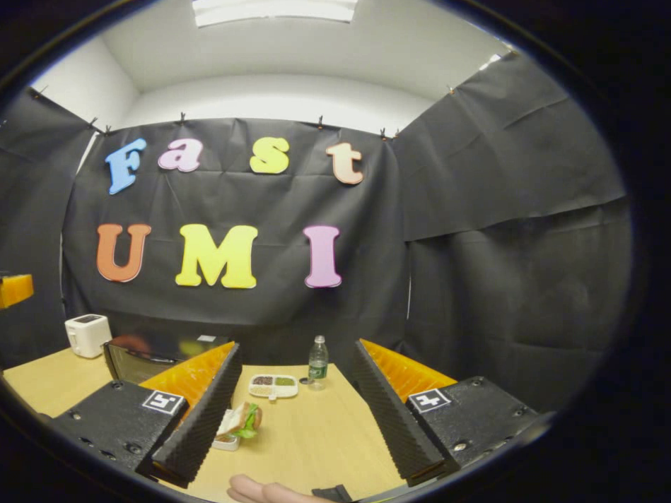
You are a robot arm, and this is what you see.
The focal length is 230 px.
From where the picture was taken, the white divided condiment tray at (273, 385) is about 603 millimeters away.
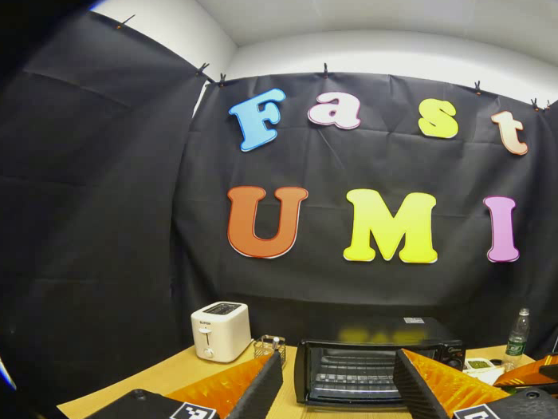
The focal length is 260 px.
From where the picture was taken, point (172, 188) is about 971 millimeters away.
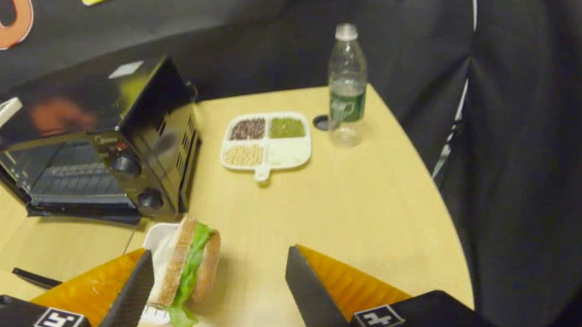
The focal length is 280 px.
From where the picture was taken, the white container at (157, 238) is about 324 millimeters away.
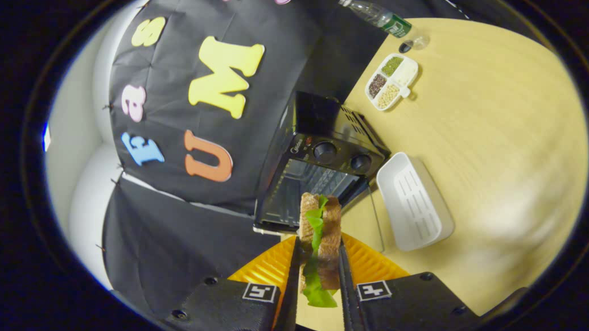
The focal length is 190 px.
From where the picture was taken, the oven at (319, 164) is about 311 millimeters away.
